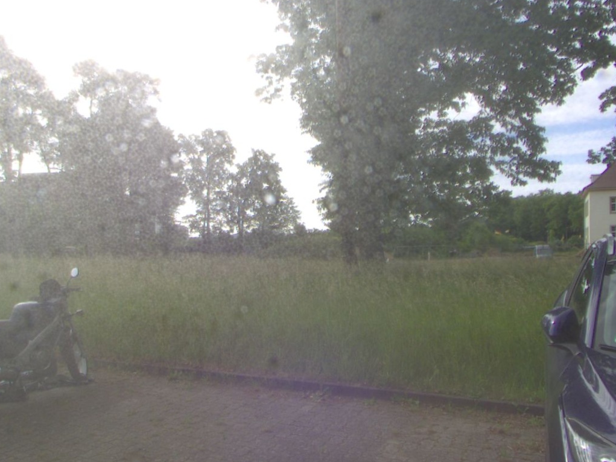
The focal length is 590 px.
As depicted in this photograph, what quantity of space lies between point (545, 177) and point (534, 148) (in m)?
1.96

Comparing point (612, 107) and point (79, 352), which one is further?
point (612, 107)

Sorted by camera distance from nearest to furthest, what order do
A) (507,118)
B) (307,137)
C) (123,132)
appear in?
1. (507,118)
2. (307,137)
3. (123,132)

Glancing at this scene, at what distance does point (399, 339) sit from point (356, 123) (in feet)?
48.7

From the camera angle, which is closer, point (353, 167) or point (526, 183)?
point (353, 167)

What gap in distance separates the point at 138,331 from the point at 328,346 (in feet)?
8.88

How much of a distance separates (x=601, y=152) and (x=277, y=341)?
45362 millimetres

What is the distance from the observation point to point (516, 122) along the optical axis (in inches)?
1077

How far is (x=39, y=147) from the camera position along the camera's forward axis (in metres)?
55.8

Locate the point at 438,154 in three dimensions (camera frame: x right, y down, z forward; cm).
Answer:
(549, -317, 2668)

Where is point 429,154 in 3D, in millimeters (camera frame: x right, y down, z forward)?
(5134, -3155, 26636)

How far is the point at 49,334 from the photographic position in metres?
6.04

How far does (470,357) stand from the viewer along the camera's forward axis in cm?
679

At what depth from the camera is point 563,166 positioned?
2712 cm

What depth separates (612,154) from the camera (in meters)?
47.4

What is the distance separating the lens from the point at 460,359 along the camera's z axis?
6.47m

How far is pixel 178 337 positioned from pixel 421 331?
3.08 m

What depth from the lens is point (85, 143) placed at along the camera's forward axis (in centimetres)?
5517

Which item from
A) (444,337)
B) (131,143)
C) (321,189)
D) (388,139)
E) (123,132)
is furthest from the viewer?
(131,143)

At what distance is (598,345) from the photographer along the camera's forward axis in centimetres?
281

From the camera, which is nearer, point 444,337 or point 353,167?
point 444,337

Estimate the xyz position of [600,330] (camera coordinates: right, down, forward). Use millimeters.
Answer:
(1313, 440, 2906)

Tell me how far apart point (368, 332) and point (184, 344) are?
7.66 ft
